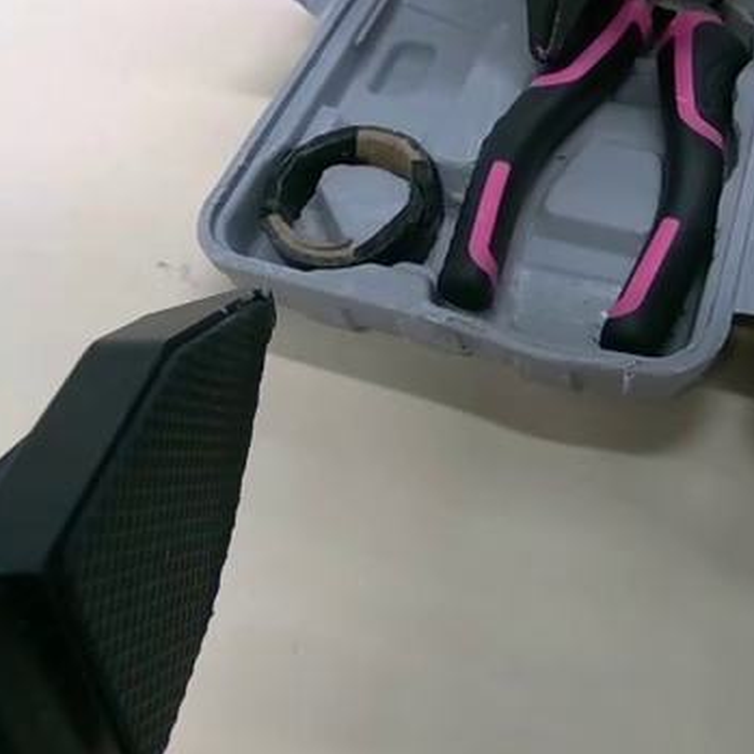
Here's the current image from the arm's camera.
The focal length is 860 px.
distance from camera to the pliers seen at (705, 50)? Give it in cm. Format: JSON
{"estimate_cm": 21.7}
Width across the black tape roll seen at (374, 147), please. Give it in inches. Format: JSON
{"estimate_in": 1.7}
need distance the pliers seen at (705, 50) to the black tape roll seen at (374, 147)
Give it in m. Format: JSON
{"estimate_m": 0.088}
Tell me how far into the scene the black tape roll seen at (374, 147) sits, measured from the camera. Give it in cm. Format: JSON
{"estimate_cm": 22.0}
